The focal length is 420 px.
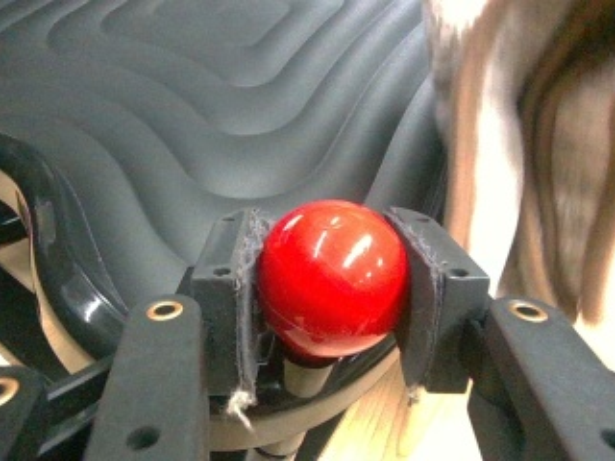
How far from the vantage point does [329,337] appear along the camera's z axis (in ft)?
0.269

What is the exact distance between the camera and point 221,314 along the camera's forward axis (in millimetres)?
75

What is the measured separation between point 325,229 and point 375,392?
0.576 ft

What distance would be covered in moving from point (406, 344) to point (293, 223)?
1.37 inches

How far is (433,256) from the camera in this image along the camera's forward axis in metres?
0.084

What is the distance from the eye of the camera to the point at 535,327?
0.071 metres

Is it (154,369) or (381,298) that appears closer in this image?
(154,369)

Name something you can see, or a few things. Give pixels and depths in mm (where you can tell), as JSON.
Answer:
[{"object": "red ball", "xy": [333, 277], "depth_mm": 80}, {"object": "cloth", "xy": [548, 145]}]

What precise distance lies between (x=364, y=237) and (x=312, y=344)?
24mm

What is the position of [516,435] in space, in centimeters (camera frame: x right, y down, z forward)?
(3.2, 3.1, 6.5)

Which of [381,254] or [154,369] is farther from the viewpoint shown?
[381,254]

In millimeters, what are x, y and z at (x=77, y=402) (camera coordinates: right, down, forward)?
(-36, 27, 63)

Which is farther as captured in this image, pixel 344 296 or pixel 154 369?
pixel 344 296

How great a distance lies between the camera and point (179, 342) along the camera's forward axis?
0.212ft

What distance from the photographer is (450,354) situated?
0.080m

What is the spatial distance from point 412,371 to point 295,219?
0.039 metres

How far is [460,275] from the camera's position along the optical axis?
7.9cm

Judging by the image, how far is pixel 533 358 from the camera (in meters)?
0.064
